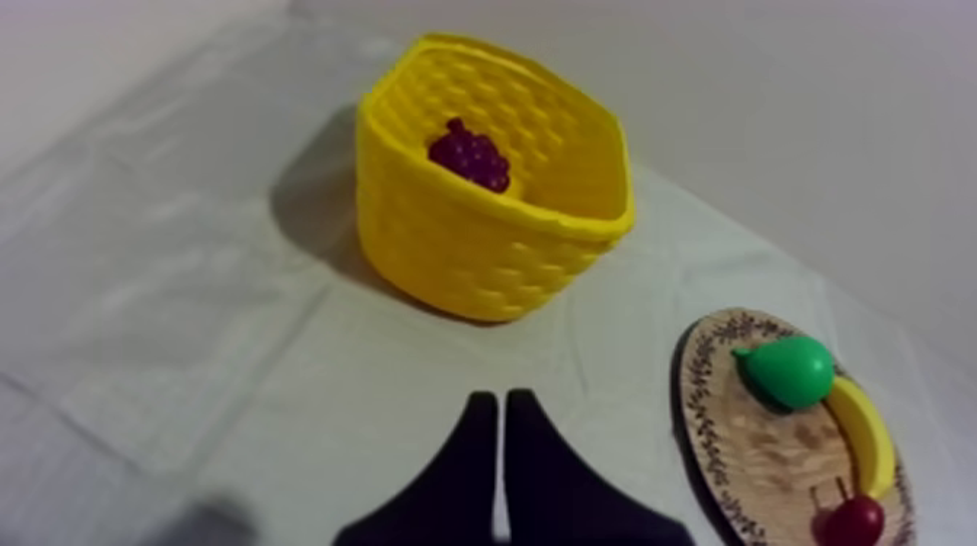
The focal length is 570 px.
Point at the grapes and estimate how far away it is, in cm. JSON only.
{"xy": [467, 151], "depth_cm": 44.4}
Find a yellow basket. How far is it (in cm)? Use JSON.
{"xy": [480, 262], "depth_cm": 34.0}
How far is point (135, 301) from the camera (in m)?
0.304
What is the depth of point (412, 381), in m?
0.345
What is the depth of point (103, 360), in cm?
26.9
